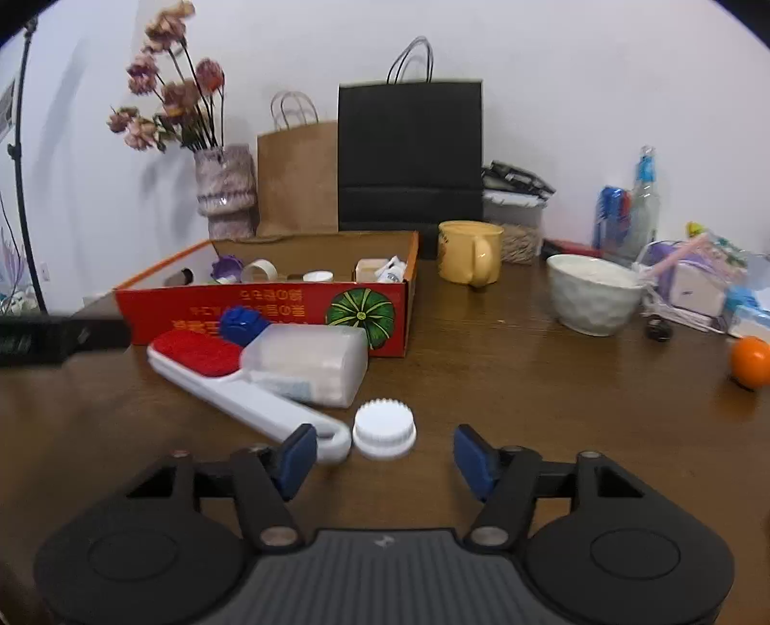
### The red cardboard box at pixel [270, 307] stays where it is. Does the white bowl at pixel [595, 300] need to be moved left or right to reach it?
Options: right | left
left

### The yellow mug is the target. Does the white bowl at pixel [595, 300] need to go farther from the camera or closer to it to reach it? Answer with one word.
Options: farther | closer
farther

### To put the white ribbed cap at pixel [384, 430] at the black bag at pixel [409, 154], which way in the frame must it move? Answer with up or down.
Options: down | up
up

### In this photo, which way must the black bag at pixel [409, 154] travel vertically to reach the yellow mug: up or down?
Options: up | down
down

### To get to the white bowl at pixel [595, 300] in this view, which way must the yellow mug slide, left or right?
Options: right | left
right

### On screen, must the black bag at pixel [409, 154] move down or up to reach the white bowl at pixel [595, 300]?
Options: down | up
down

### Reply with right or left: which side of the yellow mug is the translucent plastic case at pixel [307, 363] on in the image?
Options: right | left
left

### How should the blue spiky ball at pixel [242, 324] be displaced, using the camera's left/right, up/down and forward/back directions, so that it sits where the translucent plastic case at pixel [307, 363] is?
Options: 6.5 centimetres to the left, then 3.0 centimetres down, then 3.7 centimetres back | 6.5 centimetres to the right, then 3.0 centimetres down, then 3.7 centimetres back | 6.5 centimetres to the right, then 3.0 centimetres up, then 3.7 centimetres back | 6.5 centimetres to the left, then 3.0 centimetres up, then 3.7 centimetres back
6.5 centimetres to the right, then 3.0 centimetres down, then 3.7 centimetres back

